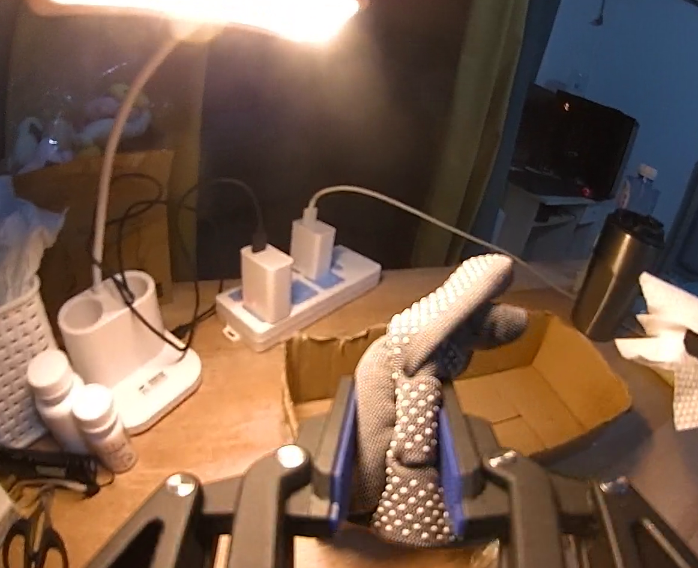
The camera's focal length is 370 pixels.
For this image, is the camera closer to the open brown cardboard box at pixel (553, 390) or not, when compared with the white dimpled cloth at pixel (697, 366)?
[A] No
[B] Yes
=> A
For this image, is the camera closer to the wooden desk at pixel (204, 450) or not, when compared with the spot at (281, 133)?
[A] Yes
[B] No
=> A
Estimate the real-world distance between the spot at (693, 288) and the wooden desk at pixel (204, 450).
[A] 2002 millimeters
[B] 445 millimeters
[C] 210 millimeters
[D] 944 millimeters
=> A
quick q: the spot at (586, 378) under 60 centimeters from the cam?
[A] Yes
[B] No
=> A
